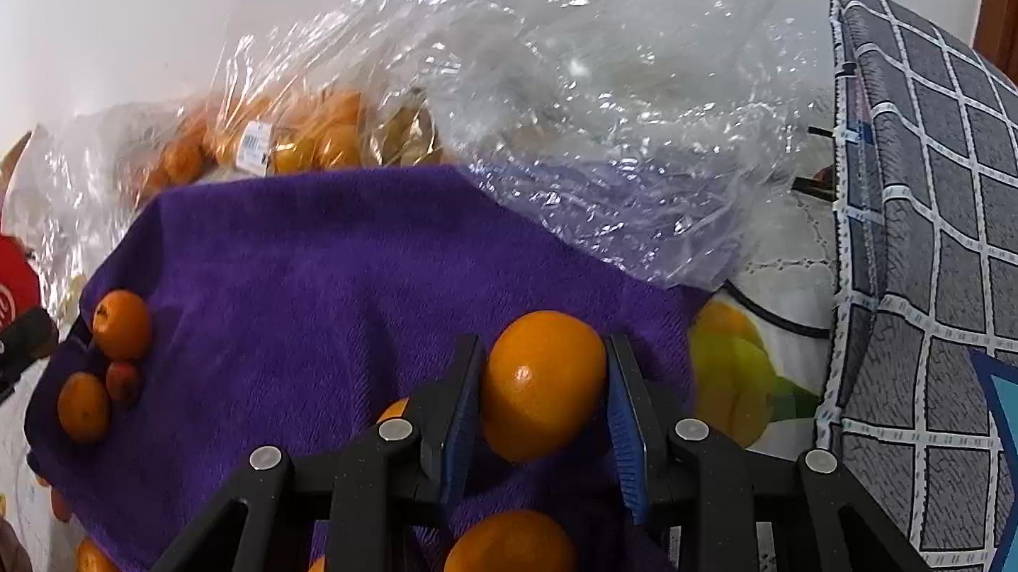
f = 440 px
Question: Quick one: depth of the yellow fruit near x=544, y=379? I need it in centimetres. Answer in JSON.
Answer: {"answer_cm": 10}

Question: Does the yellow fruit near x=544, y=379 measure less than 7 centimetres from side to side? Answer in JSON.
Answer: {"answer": true}

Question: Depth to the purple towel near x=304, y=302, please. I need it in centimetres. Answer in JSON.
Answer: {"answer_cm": 18}

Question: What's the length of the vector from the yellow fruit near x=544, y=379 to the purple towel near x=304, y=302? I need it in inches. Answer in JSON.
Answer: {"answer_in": 6}

